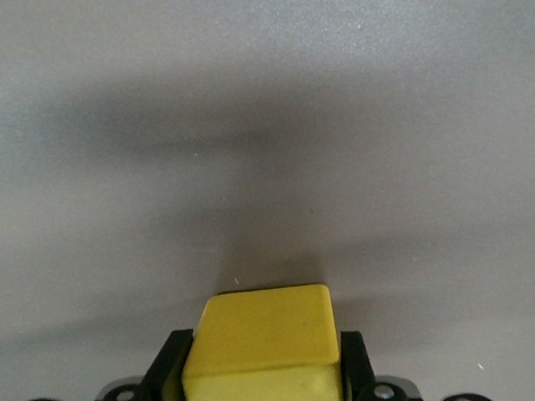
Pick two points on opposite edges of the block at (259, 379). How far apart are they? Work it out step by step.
Physical size: about 4.9 cm
Edge pixels: (183, 387), (340, 371)
Size in the image = sqrt((340 - 183)^2 + (387 - 371)^2) = 158 px
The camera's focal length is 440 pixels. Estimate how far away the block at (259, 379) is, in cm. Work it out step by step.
Distance from the camera = focal length * physical size / size in the image = 440 * 4.9 / 158 = 13.6 cm
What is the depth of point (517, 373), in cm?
18.8
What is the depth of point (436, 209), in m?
0.168
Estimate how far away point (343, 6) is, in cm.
14.8
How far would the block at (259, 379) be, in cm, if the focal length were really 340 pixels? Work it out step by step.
Distance from the camera = focal length * physical size / size in the image = 340 * 4.9 / 158 = 10.5 cm
